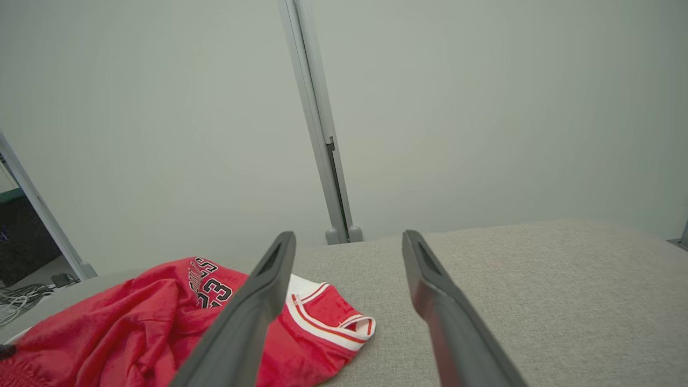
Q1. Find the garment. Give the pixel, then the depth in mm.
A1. (x=135, y=316), 215 millimetres

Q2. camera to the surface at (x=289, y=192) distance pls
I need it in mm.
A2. 742 millimetres.

